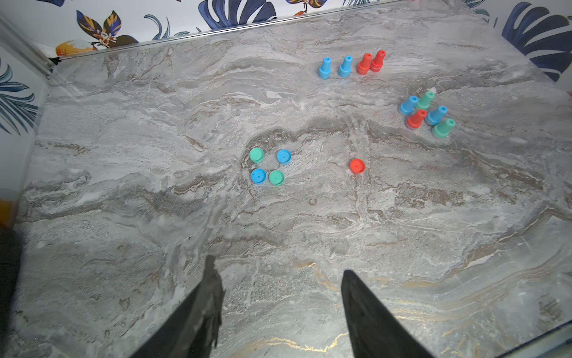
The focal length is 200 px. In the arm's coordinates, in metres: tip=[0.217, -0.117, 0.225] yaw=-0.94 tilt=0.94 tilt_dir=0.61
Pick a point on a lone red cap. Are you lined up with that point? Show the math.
Lone red cap: pixel (357, 166)
Where the gripper would land if lowered vertically: (276, 280)
Error right in the image ≈ 0.144 m
Error up in the image ≈ 0.171 m
Image right, in the arm's axes = (cos(yaw), sin(yaw)) = (cos(-0.94), sin(-0.94)) = (0.590, -0.808)
Image up, in the arm's axes = (-sin(yaw), cos(yaw)) = (0.808, 0.590)
Move = error right × image right + error up × image up = 0.144 × (0.590, -0.808) + 0.171 × (0.808, 0.590) = (0.223, -0.015) m
Goal = tip + move = (0.217, -0.117) + (0.223, -0.015) = (0.440, -0.132) m
Length of the move = √(0.223² + (-0.015)²) = 0.224 m
Lined up (within 0.02 m)? 0.224 ≥ 0.02, so no
